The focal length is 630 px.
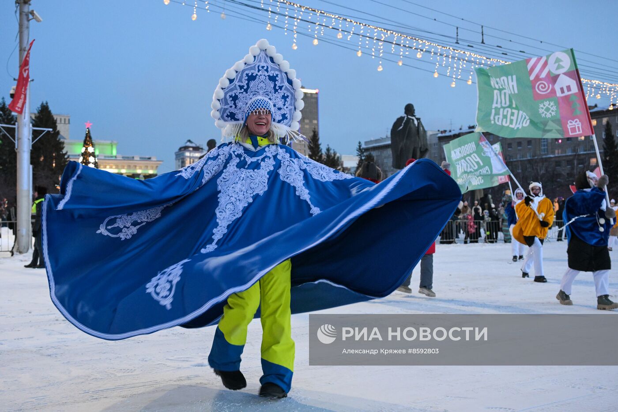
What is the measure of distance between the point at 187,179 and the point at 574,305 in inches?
219

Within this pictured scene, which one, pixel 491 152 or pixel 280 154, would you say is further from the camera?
pixel 491 152

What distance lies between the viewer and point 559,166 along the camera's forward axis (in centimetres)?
7400

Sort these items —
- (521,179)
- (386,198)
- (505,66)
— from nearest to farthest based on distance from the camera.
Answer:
(386,198), (505,66), (521,179)

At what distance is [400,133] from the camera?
11250mm

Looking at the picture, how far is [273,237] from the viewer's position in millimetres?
3518

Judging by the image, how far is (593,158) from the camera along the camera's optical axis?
71000mm

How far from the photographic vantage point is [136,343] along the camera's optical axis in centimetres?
539

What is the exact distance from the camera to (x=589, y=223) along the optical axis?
300 inches

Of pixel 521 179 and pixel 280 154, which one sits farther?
pixel 521 179

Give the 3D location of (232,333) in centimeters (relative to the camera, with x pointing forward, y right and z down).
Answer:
(365, -44, 74)

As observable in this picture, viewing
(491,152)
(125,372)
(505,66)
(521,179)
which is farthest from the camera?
(521,179)

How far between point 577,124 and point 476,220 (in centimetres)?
1192

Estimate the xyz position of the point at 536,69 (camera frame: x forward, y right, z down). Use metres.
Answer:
(12.45, 4.50, -2.69)

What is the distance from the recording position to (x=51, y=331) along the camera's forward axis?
19.8ft

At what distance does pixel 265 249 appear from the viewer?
3422 millimetres

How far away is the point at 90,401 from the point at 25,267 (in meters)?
10.8

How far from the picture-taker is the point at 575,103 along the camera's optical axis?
1166 centimetres

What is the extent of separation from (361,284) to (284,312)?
79cm

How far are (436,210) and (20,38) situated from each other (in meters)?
16.7

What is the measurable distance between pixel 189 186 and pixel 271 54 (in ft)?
3.72

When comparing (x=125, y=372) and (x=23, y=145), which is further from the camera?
(x=23, y=145)

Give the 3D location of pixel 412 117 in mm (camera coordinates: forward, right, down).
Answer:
(11336, 1854, -1596)
